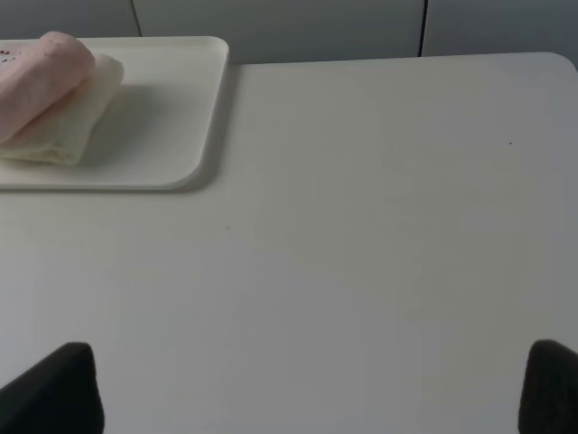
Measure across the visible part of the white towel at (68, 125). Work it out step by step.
True size ~ 13.4 cm
Edges: (31, 160), (123, 75)
Size in pixels = sqrt((123 - 31)**2 + (160 - 75)**2) = 125 px
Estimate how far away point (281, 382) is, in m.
0.366
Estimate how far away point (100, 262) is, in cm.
45.2
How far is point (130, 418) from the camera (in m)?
0.359
